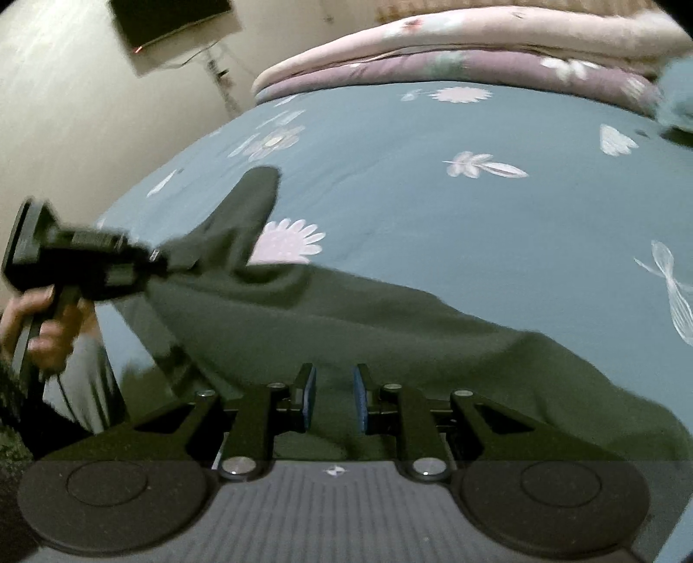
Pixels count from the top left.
1. The spot at pixel (81, 180) or the spot at pixel (597, 416): which one is nearer the camera? Use a full sentence.
The spot at pixel (81, 180) and the spot at pixel (597, 416) differ in depth, and the closer of them is the spot at pixel (597, 416).
2. The spot at pixel (429, 245) or the spot at pixel (335, 43): which one is nearer the camera? Use a full sentence.
The spot at pixel (429, 245) and the spot at pixel (335, 43) differ in depth, and the closer of them is the spot at pixel (429, 245).
3. The spot at pixel (109, 248) or the spot at pixel (255, 426): which one is nearer the camera? Use a full sentence.
The spot at pixel (109, 248) and the spot at pixel (255, 426) differ in depth, and the closer of them is the spot at pixel (255, 426).
4. What's the range from the camera to the spot at pixel (334, 132)? Use a full sentence.
From the viewpoint of this photo, the spot at pixel (334, 132) is 0.564 m away.
